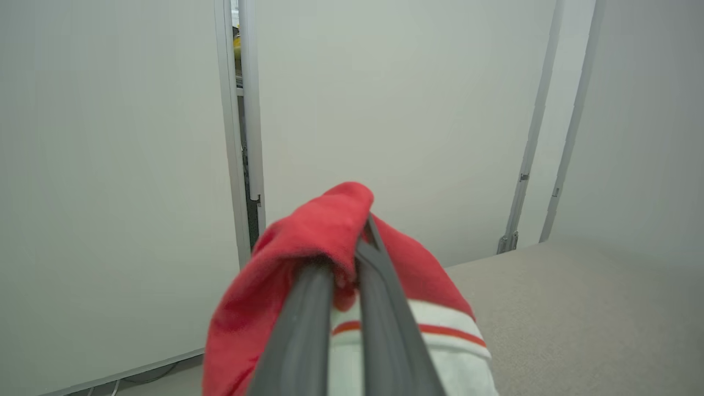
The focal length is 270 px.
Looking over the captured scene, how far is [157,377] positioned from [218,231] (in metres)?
0.470

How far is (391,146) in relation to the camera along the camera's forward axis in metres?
0.785

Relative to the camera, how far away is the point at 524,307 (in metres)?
0.495

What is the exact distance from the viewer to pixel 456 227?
40.45 inches

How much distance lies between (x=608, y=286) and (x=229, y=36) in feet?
3.185

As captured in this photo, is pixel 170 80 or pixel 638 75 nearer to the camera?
pixel 170 80

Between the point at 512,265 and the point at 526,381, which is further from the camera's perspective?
the point at 512,265

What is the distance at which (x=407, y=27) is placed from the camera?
0.685 metres

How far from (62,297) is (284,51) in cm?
71.6

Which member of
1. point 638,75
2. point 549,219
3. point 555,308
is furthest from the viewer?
point 549,219

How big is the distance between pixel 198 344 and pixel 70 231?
418 millimetres

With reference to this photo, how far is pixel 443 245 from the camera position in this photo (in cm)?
103.2

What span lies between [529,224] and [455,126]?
62.6 cm

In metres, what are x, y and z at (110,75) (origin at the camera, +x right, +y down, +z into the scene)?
(-0.441, -0.223, 0.476)

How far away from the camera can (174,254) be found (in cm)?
62.4

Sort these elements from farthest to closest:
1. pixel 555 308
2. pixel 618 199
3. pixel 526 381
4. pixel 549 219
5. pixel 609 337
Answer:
pixel 549 219, pixel 618 199, pixel 555 308, pixel 609 337, pixel 526 381

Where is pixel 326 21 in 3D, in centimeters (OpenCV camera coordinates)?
(-5.1, -39.8, 60.2)

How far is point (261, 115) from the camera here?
2.011 feet

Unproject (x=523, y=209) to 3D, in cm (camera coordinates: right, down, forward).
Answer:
(76.2, 5.6, 116.4)

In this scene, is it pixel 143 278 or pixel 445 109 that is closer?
pixel 143 278

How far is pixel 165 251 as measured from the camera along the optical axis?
614 mm

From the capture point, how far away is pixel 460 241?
3.490 ft

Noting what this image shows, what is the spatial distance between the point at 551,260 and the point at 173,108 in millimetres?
949
